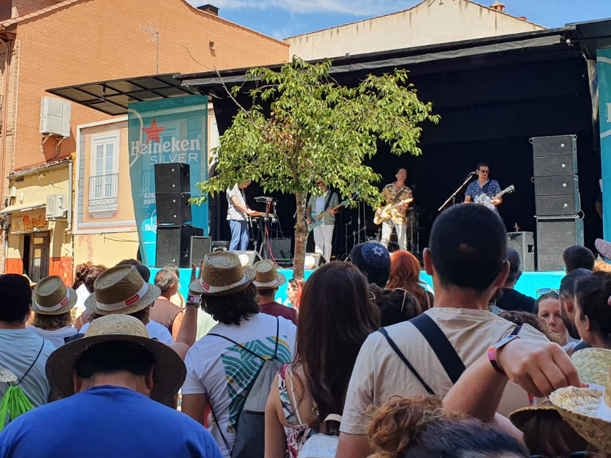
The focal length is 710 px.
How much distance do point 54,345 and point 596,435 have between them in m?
3.01

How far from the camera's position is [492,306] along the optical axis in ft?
12.1

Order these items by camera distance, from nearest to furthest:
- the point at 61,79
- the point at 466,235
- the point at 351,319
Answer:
1. the point at 466,235
2. the point at 351,319
3. the point at 61,79

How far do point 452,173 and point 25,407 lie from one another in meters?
13.8

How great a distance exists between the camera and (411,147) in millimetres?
12001

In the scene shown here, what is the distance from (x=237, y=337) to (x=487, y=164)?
13286 mm

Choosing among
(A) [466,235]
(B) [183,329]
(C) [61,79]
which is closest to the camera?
(A) [466,235]

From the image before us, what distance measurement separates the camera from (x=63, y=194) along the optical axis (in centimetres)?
2208

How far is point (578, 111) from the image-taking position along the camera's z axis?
1345 cm

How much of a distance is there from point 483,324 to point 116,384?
1018mm

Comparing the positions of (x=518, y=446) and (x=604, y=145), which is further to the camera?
(x=604, y=145)

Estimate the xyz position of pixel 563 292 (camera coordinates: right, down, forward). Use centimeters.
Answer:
(125, 31, 346)

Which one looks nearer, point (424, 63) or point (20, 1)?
point (424, 63)

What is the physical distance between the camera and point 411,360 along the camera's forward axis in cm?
189

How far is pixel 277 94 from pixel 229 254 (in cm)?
1188

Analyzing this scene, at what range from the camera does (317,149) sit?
11215 mm

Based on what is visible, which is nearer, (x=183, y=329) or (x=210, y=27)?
(x=183, y=329)

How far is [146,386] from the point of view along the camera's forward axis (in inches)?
83.0

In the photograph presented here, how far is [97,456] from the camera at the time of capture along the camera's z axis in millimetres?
1729

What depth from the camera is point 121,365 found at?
2013mm

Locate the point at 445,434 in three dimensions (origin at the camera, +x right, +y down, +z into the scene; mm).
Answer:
(234, 344, 1210)

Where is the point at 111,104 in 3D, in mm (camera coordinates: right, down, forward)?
(-4654, -2980, 16820)

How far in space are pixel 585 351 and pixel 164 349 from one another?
3.98 ft
